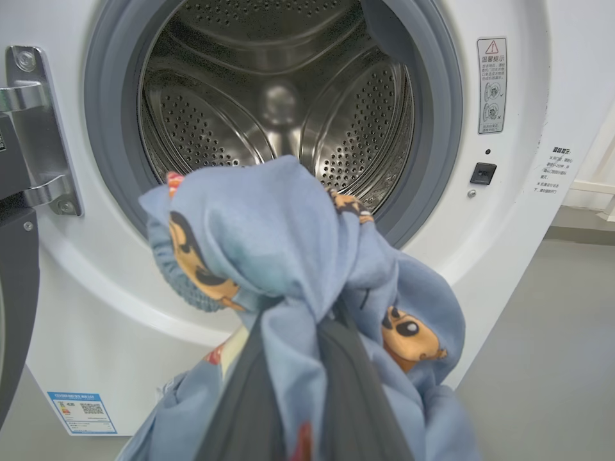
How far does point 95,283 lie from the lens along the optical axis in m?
0.316

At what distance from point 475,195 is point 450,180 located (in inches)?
1.32

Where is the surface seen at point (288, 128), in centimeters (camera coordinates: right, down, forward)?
(-3.6, -18.9, 58.5)

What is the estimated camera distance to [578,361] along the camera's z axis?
0.700 m

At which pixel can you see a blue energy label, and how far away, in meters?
(82, 410), 0.411 meters

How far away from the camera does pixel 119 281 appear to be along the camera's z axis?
0.328m

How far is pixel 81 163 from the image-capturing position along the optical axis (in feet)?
0.863

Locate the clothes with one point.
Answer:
(287,257)

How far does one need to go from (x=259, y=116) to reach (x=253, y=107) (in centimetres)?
2.0

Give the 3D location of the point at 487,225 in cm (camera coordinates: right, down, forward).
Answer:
(19.0, -0.5, 33.1)

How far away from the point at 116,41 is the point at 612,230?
1.735 m

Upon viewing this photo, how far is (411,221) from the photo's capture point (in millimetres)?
329

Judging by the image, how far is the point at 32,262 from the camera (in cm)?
24.7

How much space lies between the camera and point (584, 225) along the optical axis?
1274 millimetres

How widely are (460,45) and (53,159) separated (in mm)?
340

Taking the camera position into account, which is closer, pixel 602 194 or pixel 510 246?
pixel 510 246

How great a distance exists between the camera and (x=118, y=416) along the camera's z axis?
0.424 metres

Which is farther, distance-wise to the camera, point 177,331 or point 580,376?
point 580,376

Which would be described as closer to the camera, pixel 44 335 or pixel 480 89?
pixel 480 89
